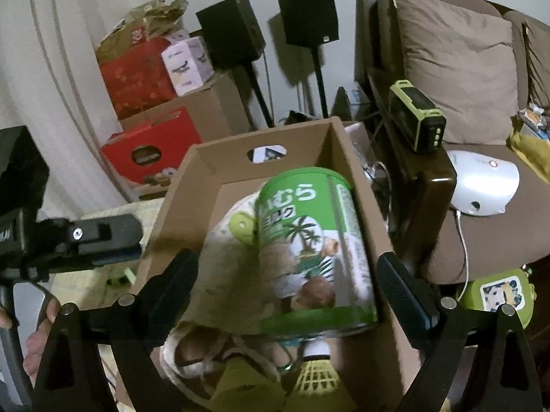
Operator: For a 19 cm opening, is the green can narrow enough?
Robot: yep
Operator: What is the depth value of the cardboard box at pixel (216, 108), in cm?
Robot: approx. 64.6 cm
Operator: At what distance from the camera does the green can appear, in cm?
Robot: approx. 15.4 cm
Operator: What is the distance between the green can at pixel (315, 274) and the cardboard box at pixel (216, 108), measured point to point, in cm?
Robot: approx. 60.8 cm
